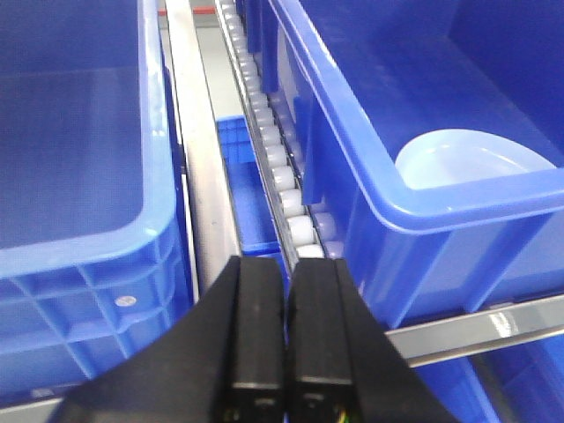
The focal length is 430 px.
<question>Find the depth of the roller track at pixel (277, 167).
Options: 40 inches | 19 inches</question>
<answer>19 inches</answer>
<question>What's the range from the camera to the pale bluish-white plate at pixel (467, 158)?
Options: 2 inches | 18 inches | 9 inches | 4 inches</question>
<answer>18 inches</answer>
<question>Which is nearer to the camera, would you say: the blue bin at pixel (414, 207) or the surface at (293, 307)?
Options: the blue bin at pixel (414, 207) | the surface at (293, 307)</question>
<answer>the surface at (293, 307)</answer>
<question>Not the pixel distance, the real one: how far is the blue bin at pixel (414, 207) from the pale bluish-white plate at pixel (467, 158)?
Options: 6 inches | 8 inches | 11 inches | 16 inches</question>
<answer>11 inches</answer>
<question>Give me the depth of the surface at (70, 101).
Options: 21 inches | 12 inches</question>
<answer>21 inches</answer>
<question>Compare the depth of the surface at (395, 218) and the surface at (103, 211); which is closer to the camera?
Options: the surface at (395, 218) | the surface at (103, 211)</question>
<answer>the surface at (395, 218)</answer>
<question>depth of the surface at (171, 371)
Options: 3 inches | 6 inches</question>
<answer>3 inches</answer>
